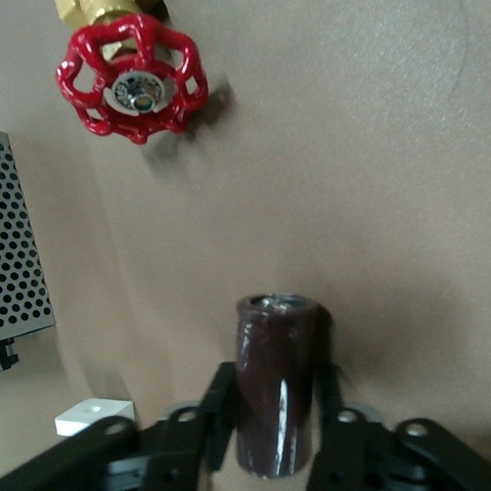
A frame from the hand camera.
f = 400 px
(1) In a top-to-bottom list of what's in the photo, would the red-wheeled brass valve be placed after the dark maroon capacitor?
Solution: no
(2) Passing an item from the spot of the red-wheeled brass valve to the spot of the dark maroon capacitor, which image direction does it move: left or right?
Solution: right
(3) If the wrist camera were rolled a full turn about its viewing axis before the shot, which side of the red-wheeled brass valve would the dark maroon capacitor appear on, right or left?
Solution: right
